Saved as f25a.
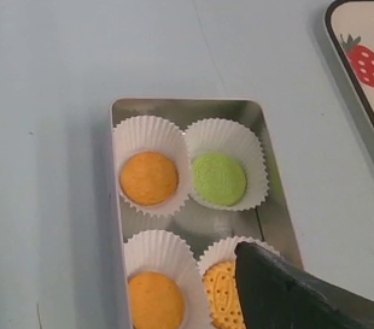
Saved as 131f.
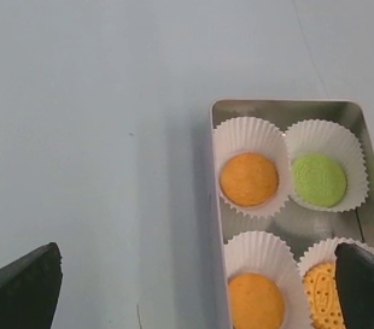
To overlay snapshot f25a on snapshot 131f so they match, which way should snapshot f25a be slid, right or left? right
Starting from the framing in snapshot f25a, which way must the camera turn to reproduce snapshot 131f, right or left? left
